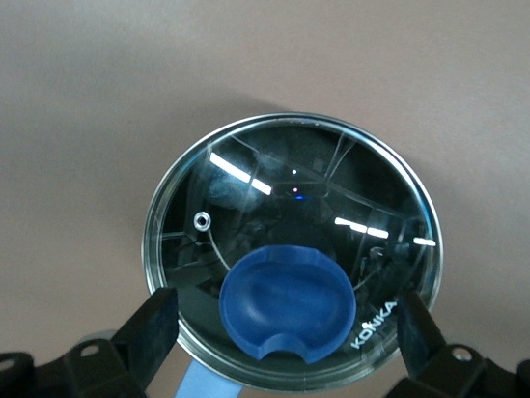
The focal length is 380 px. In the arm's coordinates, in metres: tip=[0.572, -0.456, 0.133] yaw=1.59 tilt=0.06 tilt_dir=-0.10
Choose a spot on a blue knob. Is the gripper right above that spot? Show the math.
Blue knob: at (285, 294)
Going straight down, the gripper lands at: (289, 305)
Error right in the picture ~ -0.002 m
Error up in the picture ~ 0.006 m
Picture right, in the arm's axes = (cos(yaw), sin(yaw)) = (cos(1.59), sin(1.59)) = (-0.019, 1.000)
Picture up, in the arm's axes = (-sin(yaw), cos(yaw)) = (-1.000, -0.019)
Move = error right * picture right + error up * picture up = -0.002 * (-0.019, 1.000) + 0.006 * (-1.000, -0.019) = (-0.006, -0.002) m
New position = tip + move = (0.572, -0.456) + (-0.006, -0.002) = (0.566, -0.458) m
Distance to move = sqrt((-0.006)**2 + (-0.002)**2) = 0.006 m
Lined up (within 0.02 m)? 0.006 < 0.02, so yes
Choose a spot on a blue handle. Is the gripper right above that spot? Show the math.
Blue handle: at (201, 384)
Going straight down, the gripper lands at: (289, 305)
Error right in the picture ~ -0.062 m
Error up in the picture ~ -0.082 m
Picture right, in the arm's axes = (cos(yaw), sin(yaw)) = (cos(1.59), sin(1.59)) = (-0.019, 1.000)
Picture up, in the arm's axes = (-sin(yaw), cos(yaw)) = (-1.000, -0.019)
Move = error right * picture right + error up * picture up = -0.062 * (-0.019, 1.000) + (-0.082) * (-1.000, -0.019) = (0.083, -0.060) m
New position = tip + move = (0.572, -0.456) + (0.083, -0.060) = (0.655, -0.516) m
Distance to move = sqrt(0.083**2 + (-0.060)**2) = 0.102 m
Lined up (within 0.02 m)? 0.102 >= 0.02, so no
